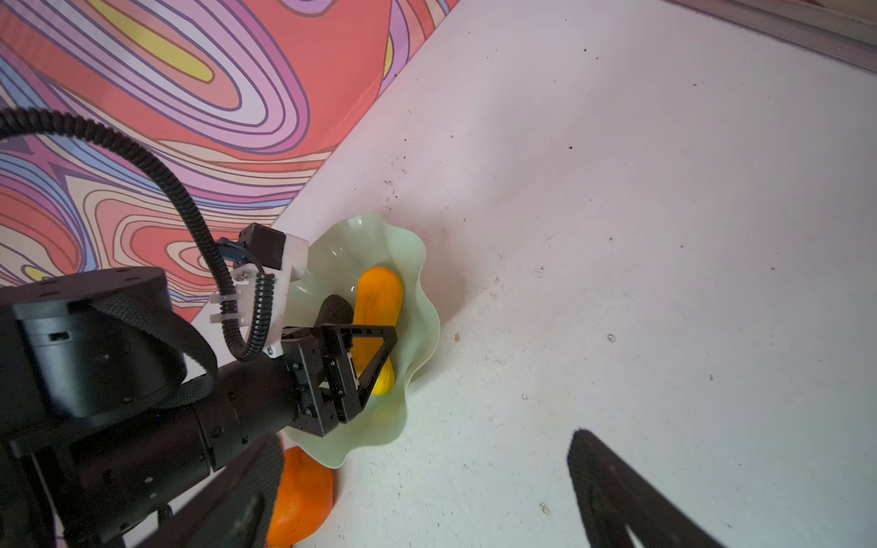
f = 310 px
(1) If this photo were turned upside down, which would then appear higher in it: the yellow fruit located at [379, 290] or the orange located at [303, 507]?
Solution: the orange
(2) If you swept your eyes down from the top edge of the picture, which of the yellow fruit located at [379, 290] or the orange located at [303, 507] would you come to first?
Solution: the yellow fruit
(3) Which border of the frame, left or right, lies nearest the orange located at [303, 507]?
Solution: left
